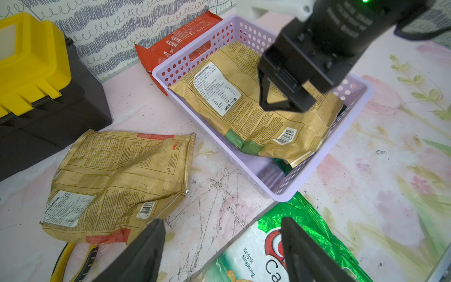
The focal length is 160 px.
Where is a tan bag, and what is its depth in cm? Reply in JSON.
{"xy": [119, 183], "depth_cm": 28.0}
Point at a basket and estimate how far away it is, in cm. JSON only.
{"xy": [243, 31], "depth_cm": 40.0}
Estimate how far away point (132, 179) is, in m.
0.287
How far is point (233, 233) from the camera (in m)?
0.270
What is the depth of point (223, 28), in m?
0.386
